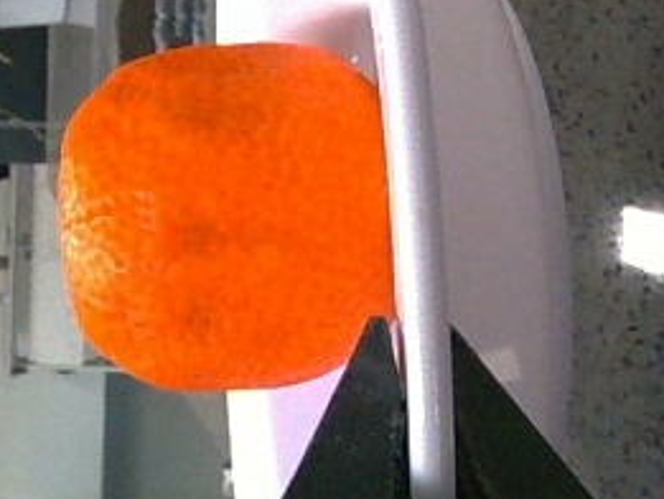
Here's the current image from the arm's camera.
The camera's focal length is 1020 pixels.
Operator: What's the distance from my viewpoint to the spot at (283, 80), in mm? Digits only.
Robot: 160
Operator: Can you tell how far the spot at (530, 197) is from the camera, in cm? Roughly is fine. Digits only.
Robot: 12
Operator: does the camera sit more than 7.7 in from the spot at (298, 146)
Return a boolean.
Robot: False
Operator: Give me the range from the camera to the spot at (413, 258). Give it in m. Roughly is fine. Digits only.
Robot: 0.08
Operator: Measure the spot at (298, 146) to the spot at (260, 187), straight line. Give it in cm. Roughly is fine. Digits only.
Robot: 1
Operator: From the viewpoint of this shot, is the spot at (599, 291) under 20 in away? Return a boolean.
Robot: True
